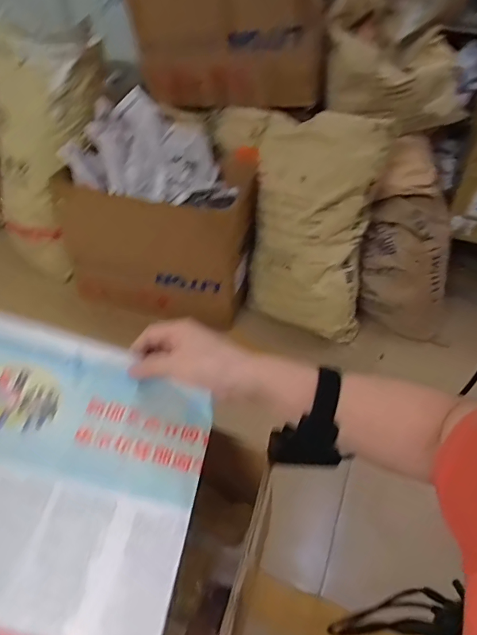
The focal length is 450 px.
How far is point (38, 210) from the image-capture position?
5.627ft

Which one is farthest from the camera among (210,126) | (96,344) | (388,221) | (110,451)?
(210,126)

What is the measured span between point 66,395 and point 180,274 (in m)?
1.12

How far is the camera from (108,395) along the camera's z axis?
0.44 m

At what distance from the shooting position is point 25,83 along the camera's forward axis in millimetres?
1464

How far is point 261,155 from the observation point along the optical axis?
1.45m

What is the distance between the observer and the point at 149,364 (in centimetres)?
44.4

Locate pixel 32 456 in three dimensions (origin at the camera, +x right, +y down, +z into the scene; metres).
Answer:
(-0.181, 0.122, 0.392)

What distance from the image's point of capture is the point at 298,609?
92.9cm

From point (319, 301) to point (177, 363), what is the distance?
106.7 cm

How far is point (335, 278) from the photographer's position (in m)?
1.51

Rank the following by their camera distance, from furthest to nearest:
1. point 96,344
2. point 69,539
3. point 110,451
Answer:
point 96,344
point 110,451
point 69,539

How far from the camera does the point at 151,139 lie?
64.08 inches

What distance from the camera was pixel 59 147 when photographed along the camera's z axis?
1500 millimetres

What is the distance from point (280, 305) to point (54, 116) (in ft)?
3.24

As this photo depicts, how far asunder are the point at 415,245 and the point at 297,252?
1.438 ft

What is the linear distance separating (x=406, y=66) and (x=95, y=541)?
1656mm

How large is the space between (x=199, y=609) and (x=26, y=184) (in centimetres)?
161.9

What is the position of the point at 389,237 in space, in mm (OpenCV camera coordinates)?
(531, -281, 1563)

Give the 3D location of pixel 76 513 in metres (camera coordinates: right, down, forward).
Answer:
(-0.136, 0.164, 0.372)

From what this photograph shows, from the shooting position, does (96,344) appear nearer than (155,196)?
Yes

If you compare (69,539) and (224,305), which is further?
(224,305)

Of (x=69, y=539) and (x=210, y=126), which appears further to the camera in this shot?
(x=210, y=126)
